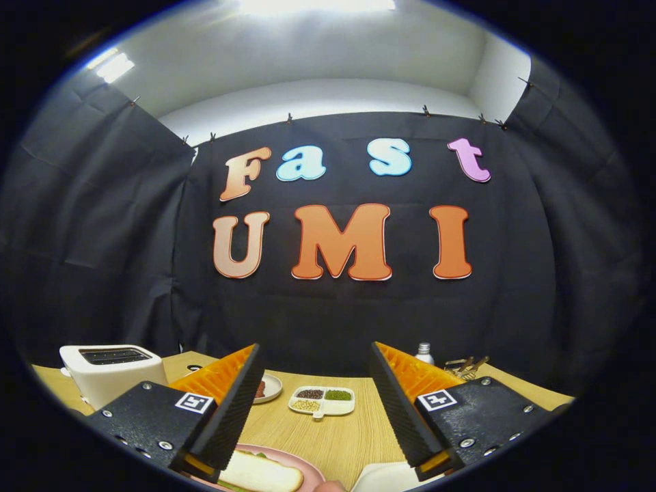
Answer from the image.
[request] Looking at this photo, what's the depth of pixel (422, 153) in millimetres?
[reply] 873
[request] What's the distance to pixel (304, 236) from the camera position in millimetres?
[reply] 870
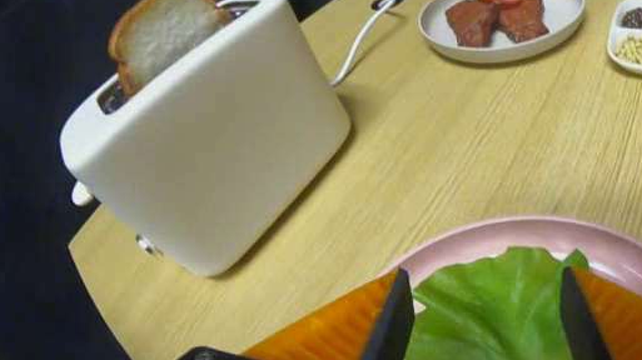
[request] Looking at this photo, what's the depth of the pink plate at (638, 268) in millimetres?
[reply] 170
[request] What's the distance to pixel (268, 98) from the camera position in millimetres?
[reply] 311
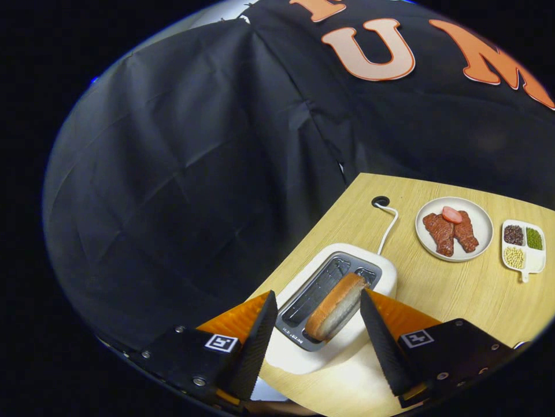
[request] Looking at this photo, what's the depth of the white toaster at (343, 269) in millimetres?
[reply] 229
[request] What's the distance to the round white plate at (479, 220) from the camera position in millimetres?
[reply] 251
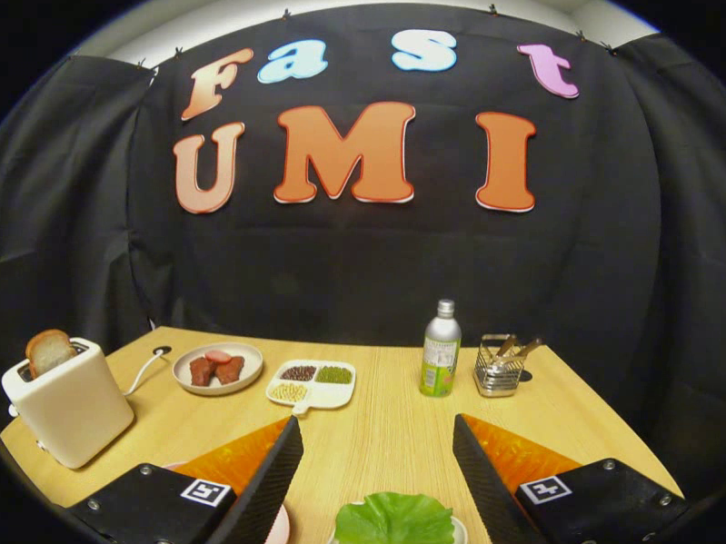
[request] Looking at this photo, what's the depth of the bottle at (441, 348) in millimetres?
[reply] 448
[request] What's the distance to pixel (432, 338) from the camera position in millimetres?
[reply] 456
